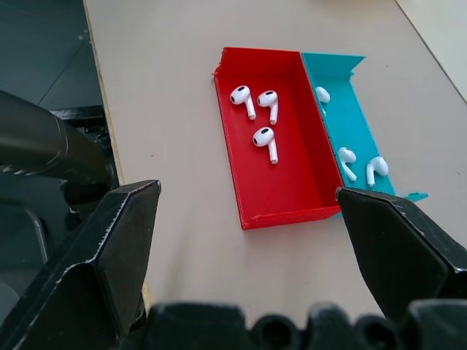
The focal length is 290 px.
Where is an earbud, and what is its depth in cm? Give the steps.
Location: (241, 95)
Edges: (234, 89), (254, 109)
Span in the image = sqrt((254 - 234)^2 + (109 - 89)^2) = 28 px
Real span: about 2.4 cm
Distance = focal length * real span / span in the image = 290 * 2.4 / 28 = 24.9 cm
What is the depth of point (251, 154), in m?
0.24
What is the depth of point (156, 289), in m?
0.19
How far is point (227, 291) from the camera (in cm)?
19.5
